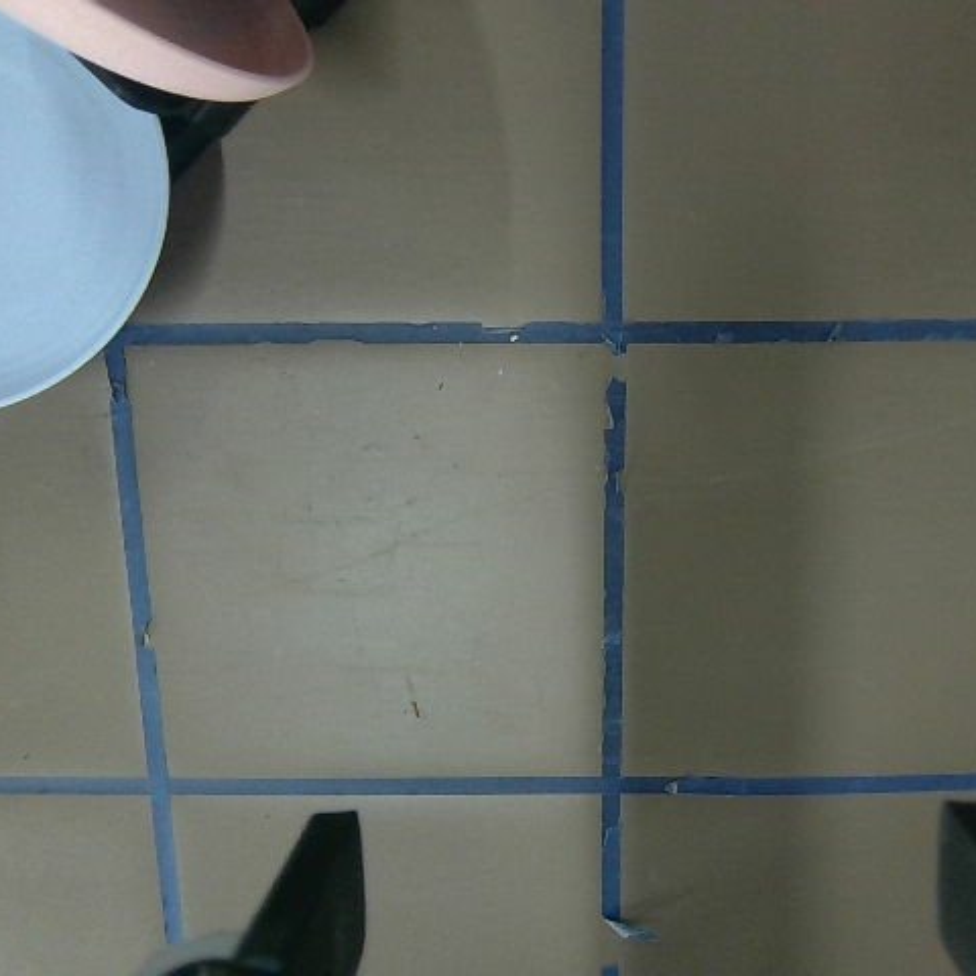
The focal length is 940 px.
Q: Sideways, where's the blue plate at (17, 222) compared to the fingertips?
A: left 26 centimeters
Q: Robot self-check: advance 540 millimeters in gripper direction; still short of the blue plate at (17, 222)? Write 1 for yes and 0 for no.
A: 0
